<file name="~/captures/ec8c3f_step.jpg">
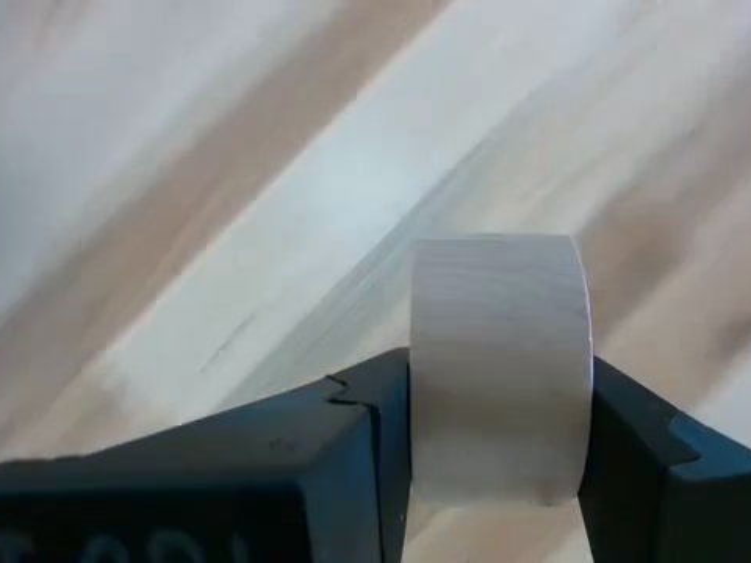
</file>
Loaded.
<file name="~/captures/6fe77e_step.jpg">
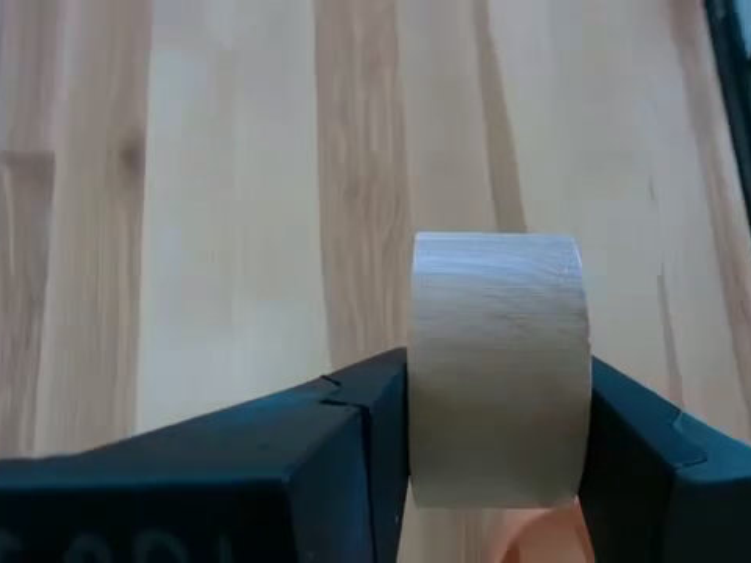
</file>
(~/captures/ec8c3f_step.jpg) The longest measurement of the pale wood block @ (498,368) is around 49 millimeters.
